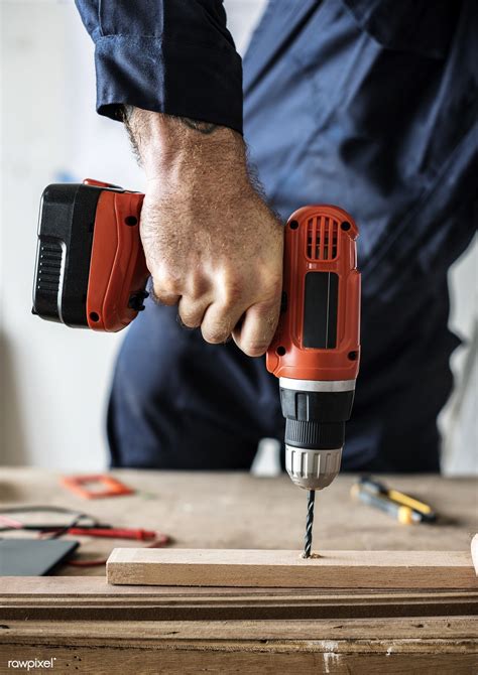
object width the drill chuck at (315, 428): 4.0 centimetres
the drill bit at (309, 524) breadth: 0.5 centimetres
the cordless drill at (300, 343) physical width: 24.0 centimetres
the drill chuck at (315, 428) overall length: 7.4 centimetres
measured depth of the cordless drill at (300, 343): 72.3 centimetres
